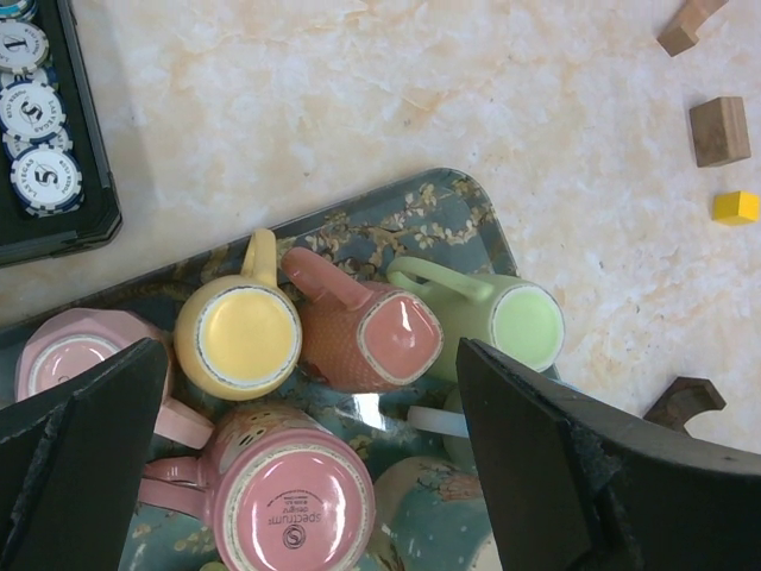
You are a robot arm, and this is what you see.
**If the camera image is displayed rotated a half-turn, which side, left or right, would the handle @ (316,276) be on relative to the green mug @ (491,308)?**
Right

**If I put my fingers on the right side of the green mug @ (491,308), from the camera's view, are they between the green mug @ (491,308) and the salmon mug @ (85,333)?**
No

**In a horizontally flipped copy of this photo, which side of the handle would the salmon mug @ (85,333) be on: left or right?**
Right

